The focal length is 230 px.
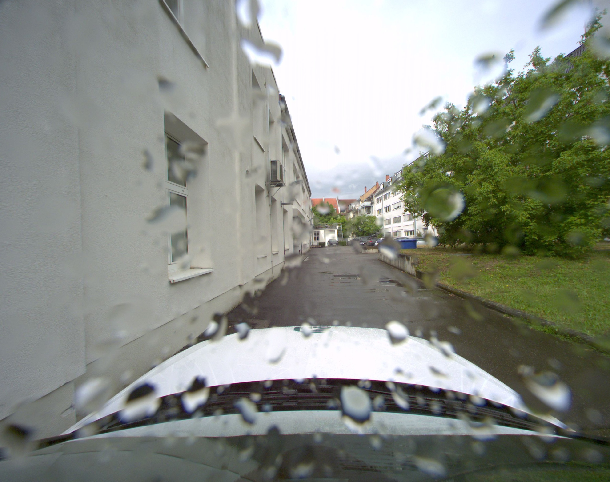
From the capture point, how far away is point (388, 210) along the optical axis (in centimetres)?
5453

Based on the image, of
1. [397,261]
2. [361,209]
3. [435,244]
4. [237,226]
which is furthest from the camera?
[361,209]

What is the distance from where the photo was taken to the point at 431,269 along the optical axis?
866 centimetres

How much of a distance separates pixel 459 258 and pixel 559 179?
4.00m

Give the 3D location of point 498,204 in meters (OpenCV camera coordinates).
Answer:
(6.32, -1.17, 7.64)

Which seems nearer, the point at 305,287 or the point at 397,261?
the point at 305,287

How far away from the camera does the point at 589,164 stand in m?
7.33

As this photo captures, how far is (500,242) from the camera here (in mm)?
8968

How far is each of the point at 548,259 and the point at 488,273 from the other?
234 cm

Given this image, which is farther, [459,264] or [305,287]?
[459,264]

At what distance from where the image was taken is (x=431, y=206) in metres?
10.4

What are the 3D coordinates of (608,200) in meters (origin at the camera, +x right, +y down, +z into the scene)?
(9.55, -1.23, 7.29)

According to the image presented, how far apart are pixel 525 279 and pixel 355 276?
5.32 m

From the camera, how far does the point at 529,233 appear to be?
7998 millimetres

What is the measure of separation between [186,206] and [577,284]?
8.91 meters

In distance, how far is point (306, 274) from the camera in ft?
34.7

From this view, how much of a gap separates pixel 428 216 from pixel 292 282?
833cm

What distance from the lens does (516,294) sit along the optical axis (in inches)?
207

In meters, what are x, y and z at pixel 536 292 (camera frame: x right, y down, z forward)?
(5.31, 1.21, 5.34)

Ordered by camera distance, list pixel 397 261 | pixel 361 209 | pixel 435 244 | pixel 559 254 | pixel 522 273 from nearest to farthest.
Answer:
pixel 522 273, pixel 559 254, pixel 397 261, pixel 435 244, pixel 361 209

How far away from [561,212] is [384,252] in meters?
7.39

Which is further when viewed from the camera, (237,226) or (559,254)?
(559,254)

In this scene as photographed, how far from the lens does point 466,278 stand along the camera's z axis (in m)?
7.21
